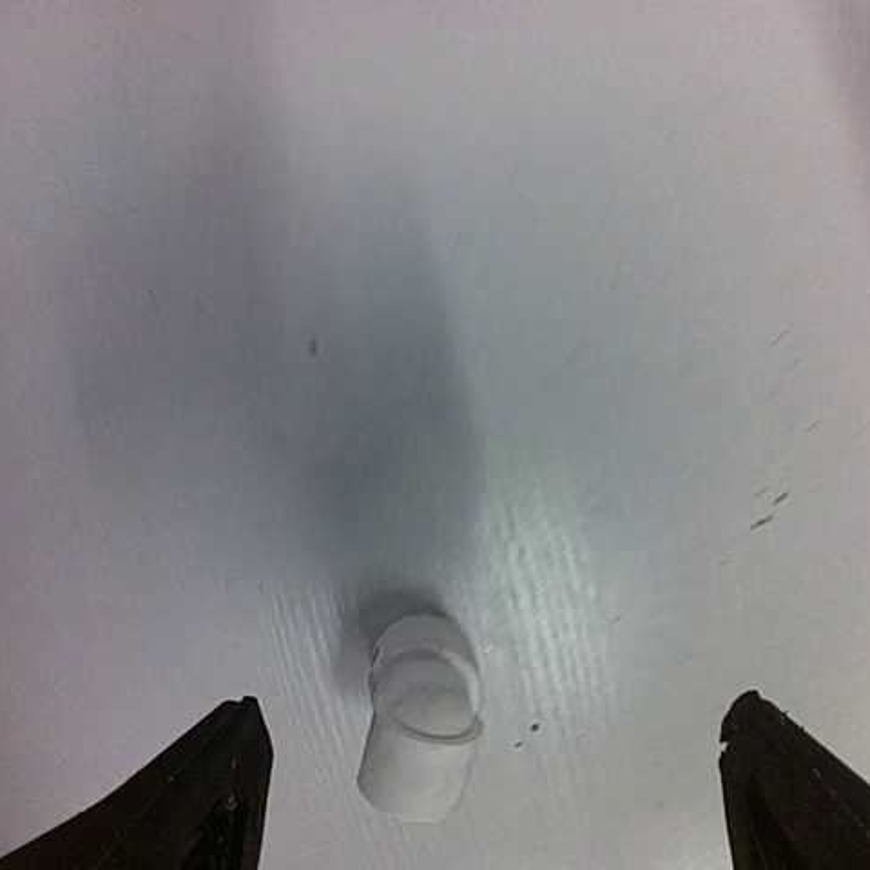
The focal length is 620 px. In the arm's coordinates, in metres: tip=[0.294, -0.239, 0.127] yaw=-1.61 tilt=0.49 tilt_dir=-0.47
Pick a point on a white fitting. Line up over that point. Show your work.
White fitting: pixel (423, 678)
Where the gripper would land: (432, 571)
Offset right in the image ≈ -0.007 m
Offset up in the image ≈ -0.024 m
Image right, in the arm's axes = (cos(yaw), sin(yaw)) = (cos(-1.61), sin(-1.61)) = (-0.039, -0.999)
Image up, in the arm's axes = (-sin(yaw), cos(yaw)) = (0.999, -0.039)
Move = offset right × image right + offset up × image up = -0.007 × (-0.039, -0.999) + (-0.024) × (0.999, -0.039) = (-0.024, 0.008) m
Target = tip + move = (0.294, -0.239) + (-0.024, 0.008) = (0.270, -0.231) m
Length of the move = √((-0.024)² + 0.008²) = 0.025 m
Lined up to begin with (within 0.02 m)? 0.025 ≥ 0.02, so no
